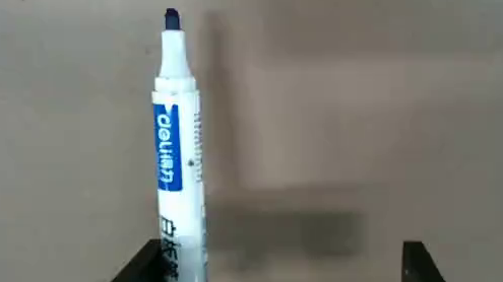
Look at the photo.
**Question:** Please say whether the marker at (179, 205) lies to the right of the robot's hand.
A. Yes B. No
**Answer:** B

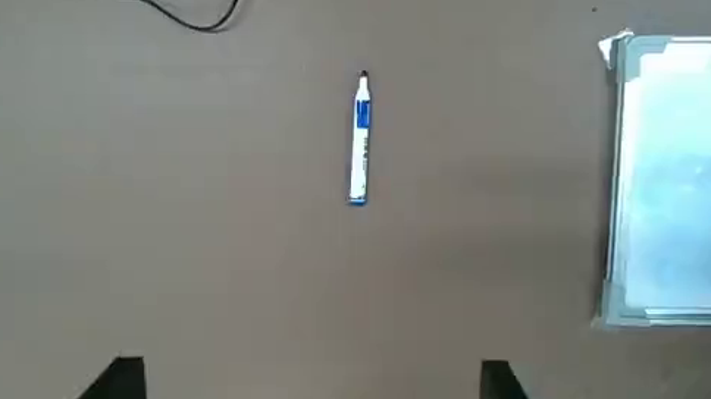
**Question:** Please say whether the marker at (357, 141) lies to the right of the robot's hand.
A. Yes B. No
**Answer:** A

